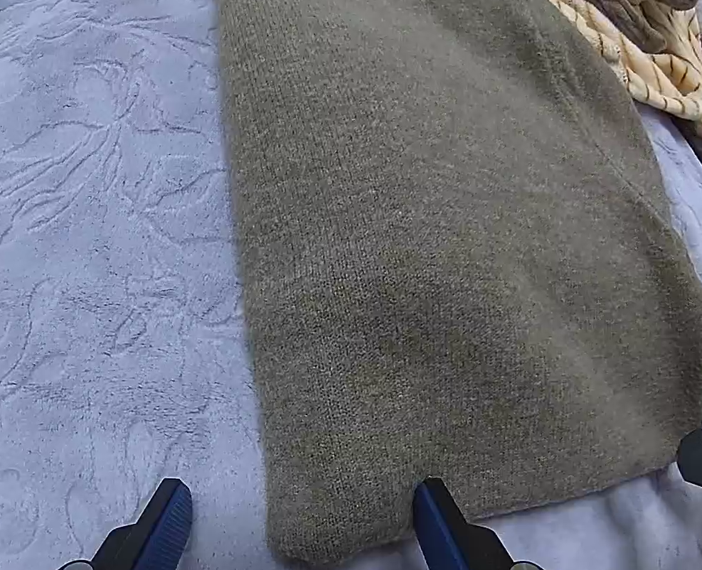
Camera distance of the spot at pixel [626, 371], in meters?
0.138 meters or so.
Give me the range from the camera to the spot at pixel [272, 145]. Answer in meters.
The depth is 0.116 meters.
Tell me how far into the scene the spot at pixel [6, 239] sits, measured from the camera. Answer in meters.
Approximately 0.105 meters.
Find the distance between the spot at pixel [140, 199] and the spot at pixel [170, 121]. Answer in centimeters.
Somewhere around 3.4 centimeters.
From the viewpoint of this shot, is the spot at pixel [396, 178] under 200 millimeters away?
Yes.
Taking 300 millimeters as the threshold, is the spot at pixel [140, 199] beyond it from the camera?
No.
